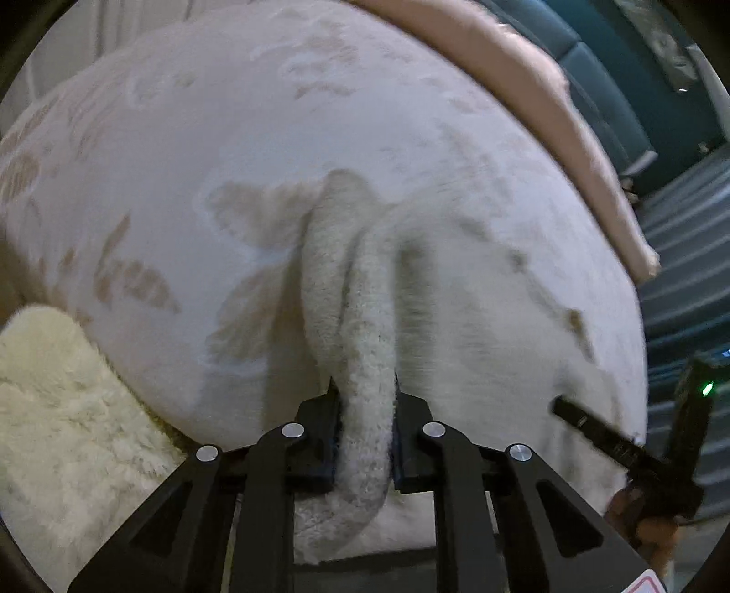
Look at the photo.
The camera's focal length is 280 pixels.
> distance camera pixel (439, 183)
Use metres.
about 0.243 m
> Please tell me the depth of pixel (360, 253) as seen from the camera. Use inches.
about 5.5 in
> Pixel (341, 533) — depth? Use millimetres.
about 69 mm
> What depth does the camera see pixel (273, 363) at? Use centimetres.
about 12.9 cm
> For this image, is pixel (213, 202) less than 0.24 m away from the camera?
yes
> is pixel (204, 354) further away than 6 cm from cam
yes
